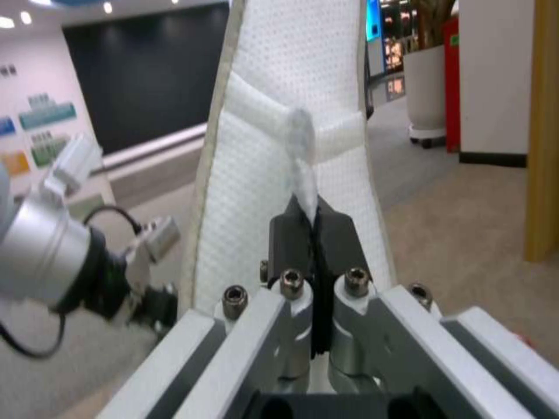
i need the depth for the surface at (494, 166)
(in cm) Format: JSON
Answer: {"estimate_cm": 135.2}
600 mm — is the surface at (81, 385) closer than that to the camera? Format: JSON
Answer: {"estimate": false}
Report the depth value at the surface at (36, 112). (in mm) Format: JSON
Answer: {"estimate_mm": 4815}
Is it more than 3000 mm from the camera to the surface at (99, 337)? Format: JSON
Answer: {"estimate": false}
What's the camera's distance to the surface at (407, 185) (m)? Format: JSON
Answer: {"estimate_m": 1.437}
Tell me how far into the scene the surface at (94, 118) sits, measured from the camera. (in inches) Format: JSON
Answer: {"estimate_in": 196.5}
